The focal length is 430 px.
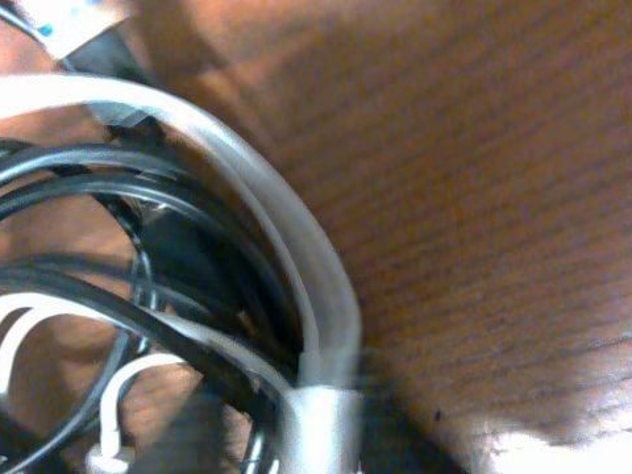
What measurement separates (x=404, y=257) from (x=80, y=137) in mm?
105

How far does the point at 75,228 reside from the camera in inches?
5.11

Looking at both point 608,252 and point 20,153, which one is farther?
point 20,153

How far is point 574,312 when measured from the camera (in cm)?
8.5

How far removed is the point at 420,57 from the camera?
8.5 centimetres

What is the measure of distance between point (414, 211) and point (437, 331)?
26 millimetres

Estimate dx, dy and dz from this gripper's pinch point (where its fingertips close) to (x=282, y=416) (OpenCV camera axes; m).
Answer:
(0.000, 0.010, 0.011)

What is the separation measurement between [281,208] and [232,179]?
1.5 centimetres

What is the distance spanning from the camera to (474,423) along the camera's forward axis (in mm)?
94

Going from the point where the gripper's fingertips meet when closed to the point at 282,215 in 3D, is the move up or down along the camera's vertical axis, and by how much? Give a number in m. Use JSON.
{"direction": "up", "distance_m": 0.040}

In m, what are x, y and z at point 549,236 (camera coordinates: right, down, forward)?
(0.043, 0.000, 0.084)

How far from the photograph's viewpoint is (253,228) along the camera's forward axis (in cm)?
10.8

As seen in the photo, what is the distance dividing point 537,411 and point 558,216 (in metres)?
0.039

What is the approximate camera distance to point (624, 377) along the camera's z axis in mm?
84

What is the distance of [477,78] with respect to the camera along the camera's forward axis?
0.083m

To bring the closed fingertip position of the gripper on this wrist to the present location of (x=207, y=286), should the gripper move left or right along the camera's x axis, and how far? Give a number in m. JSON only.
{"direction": "left", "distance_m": 0.020}

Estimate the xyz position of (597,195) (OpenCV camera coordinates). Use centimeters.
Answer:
(5.0, -0.7, 8.0)

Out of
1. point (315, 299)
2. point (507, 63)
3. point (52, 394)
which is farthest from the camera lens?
point (52, 394)

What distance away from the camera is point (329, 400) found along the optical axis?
10.2cm

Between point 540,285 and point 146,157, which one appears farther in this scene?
point 146,157

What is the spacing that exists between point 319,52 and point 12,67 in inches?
4.06

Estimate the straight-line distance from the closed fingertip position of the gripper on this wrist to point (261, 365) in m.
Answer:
0.012

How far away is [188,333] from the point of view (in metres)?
0.108

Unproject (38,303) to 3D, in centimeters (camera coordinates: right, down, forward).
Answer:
(-8.9, 2.1, 12.9)

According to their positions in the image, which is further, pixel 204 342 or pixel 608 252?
pixel 204 342

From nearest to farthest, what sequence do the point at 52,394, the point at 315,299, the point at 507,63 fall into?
1. the point at 507,63
2. the point at 315,299
3. the point at 52,394

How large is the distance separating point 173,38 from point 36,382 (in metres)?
0.128
